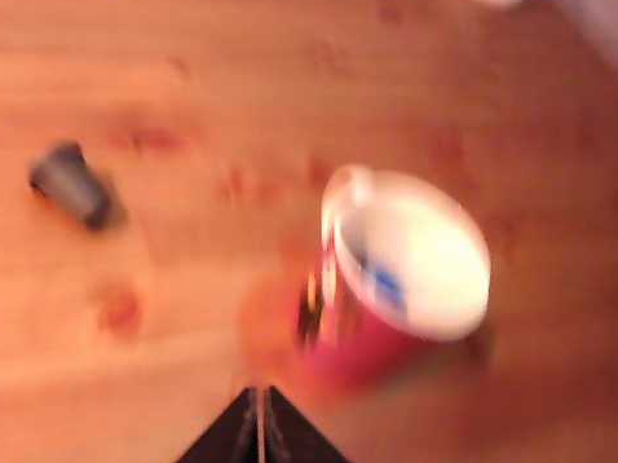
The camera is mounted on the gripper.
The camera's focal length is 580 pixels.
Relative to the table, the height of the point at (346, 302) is 6.1 cm.
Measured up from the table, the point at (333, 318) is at 4.4 cm.
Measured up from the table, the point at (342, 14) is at 0.0 cm.
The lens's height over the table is 27.5 cm.
